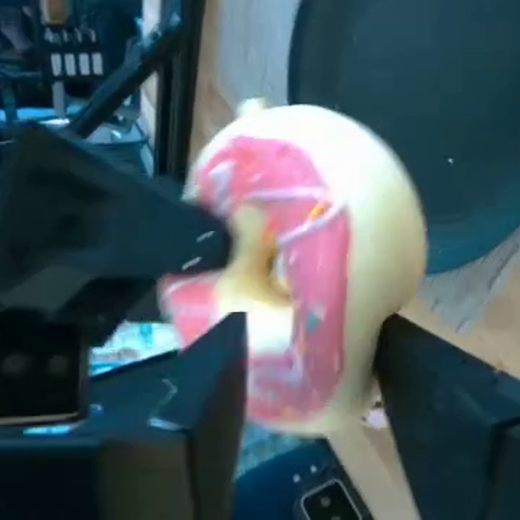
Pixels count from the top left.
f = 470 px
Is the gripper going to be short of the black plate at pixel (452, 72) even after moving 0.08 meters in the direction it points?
yep
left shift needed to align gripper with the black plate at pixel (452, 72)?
nope
